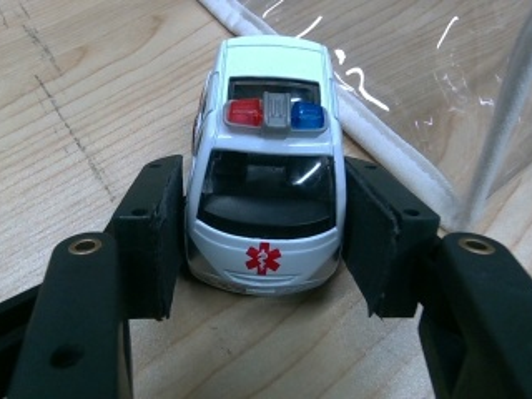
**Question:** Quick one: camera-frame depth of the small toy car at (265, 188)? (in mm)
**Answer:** roughly 87 mm

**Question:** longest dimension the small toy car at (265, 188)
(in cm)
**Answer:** roughly 6.7 cm

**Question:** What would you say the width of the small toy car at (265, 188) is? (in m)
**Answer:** roughly 0.036 m

